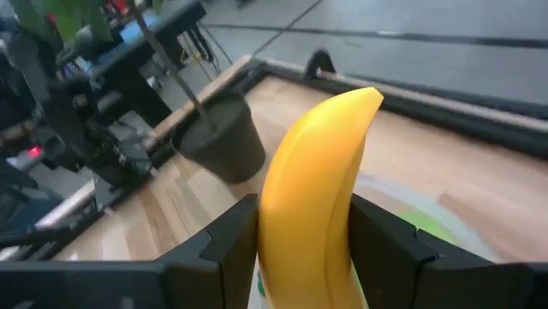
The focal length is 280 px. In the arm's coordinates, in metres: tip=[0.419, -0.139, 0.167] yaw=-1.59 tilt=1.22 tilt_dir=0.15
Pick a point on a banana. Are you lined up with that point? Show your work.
Banana: pixel (306, 271)
Going straight down, the gripper lands at: (301, 203)
Offset right in the image ≈ 0.001 m
Offset up in the image ≈ -0.028 m
Image right, in the arm's axes = (cos(yaw), sin(yaw)) = (cos(-1.59), sin(-1.59)) = (-0.019, -1.000)
Image up, in the arm's axes = (-sin(yaw), cos(yaw)) = (1.000, -0.019)
Move = offset right * image right + offset up * image up = 0.001 * (-0.019, -1.000) + (-0.028) * (1.000, -0.019) = (-0.028, 0.000) m
Goal = tip + move = (0.419, -0.139) + (-0.028, 0.000) = (0.391, -0.139) m
Distance to move = sqrt((-0.028)^2 + 0.000^2) = 0.028 m
Lined up (within 0.02 m)? 0.028 >= 0.02, so no
